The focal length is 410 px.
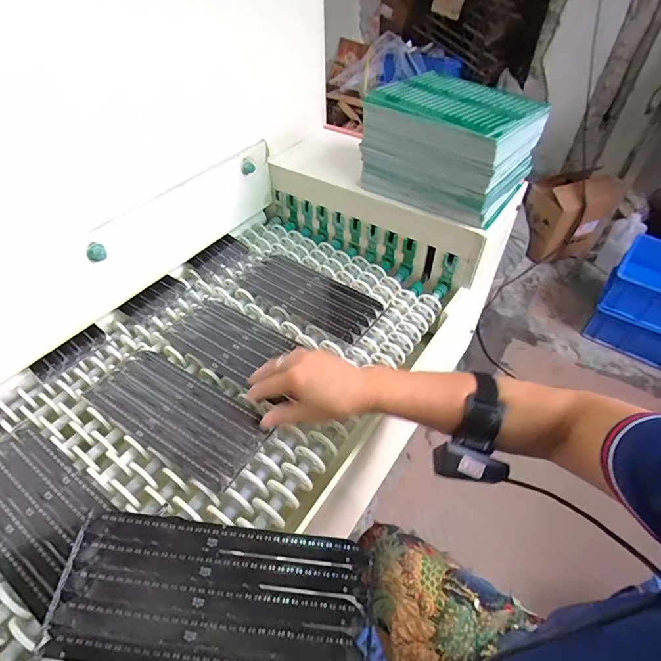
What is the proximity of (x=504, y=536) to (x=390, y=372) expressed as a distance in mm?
1053

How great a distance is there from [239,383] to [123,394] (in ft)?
0.466

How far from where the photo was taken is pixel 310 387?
0.416 m

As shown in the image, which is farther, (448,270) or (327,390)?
(448,270)

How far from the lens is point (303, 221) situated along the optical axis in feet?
2.581

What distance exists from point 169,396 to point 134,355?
0.094 meters

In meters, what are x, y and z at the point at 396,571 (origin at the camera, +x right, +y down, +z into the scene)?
(0.105, 0.385, 0.653)

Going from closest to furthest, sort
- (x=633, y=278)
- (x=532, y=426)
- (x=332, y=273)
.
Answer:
(x=532, y=426) → (x=332, y=273) → (x=633, y=278)

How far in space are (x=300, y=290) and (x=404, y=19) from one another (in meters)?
2.265

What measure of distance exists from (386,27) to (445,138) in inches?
90.49

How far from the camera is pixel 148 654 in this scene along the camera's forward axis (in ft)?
0.945

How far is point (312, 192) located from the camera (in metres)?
0.733

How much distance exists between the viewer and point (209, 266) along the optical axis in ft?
2.253

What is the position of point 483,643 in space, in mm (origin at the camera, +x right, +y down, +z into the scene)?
(183, 376, 492)

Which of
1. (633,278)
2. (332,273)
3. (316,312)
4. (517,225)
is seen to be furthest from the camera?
(517,225)

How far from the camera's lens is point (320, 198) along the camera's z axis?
2.401ft

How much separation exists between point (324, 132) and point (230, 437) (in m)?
0.643

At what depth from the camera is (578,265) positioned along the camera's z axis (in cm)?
197.6

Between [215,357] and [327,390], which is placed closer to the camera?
[327,390]

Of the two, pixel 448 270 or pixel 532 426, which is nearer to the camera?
pixel 532 426

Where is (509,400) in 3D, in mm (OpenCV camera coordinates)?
(180, 70, 411)

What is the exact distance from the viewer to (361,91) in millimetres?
2296

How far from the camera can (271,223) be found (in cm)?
80.2
